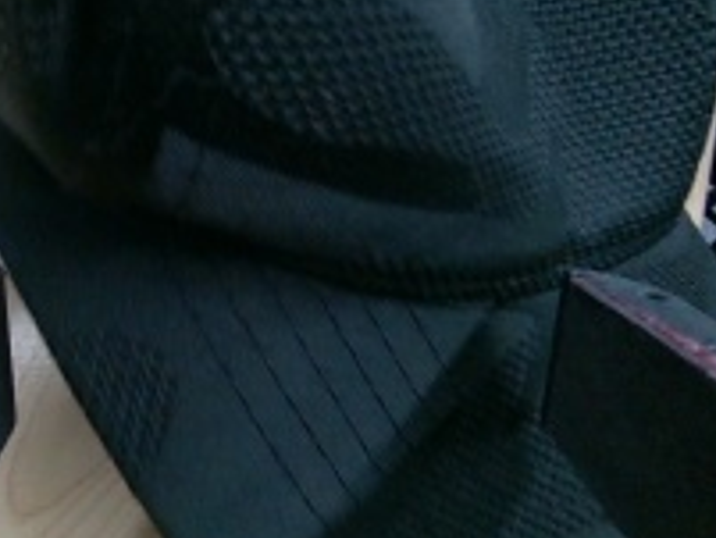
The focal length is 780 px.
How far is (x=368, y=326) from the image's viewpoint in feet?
0.438

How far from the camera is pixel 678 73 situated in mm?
150

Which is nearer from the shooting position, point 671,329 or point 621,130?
point 671,329

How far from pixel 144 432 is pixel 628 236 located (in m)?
0.095

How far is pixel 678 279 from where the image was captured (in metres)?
0.167

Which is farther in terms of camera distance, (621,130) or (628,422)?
(621,130)

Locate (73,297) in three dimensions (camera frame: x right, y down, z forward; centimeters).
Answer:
(-4.8, 0.5, 12.5)

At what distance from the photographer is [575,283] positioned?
0.110 metres

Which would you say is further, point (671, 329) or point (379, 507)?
point (379, 507)

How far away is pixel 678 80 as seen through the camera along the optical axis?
0.492 feet

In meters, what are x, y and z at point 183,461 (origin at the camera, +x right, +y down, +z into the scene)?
(-0.030, 0.033, 0.128)

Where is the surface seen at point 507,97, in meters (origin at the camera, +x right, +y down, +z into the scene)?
(0.023, -0.027, 0.128)

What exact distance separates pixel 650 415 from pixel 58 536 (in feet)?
0.532

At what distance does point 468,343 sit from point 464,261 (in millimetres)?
14

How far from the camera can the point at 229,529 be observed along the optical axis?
0.426ft

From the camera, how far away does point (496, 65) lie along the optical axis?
12.5 cm

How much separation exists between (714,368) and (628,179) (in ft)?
0.234

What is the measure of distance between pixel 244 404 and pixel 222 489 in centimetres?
1.5

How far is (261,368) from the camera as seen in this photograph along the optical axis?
0.424 ft

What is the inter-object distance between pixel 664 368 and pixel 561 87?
0.065 meters

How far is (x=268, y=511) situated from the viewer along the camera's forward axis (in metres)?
0.131
